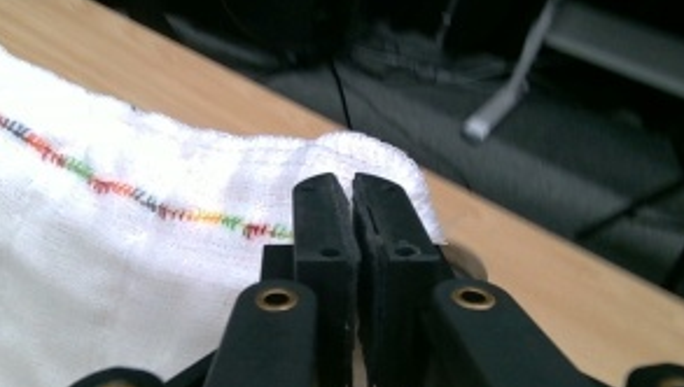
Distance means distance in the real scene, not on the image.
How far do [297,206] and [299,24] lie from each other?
1607mm

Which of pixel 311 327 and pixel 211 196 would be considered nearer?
pixel 311 327

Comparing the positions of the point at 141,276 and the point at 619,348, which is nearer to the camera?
the point at 141,276

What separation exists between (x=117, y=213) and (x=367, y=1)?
1.78 metres

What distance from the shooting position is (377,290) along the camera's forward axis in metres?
0.08

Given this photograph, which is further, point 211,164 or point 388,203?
point 211,164

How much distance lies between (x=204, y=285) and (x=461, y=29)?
211.3 cm

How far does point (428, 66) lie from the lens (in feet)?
6.62

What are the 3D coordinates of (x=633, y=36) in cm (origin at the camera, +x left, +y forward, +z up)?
(-97.5, 175.8, 53.0)

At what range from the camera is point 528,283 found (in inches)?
14.37

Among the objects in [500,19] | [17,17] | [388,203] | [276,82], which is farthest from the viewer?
[500,19]

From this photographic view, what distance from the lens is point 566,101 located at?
203.9cm

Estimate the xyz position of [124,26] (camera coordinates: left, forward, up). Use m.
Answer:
(0.229, 0.512, 0.176)

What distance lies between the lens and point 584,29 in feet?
5.72

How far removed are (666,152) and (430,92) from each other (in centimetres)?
86.1

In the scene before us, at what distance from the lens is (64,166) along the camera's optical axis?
6.23 inches

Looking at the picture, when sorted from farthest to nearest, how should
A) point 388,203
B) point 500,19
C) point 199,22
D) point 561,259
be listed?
1. point 500,19
2. point 199,22
3. point 561,259
4. point 388,203

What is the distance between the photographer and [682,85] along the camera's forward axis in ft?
5.29

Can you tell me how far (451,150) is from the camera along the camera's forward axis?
1.65 metres

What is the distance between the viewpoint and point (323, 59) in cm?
190.0

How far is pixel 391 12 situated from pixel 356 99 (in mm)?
668

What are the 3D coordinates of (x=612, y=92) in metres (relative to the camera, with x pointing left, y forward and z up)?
(-1.024, 1.994, 0.388)

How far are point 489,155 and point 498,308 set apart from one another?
5.474 feet
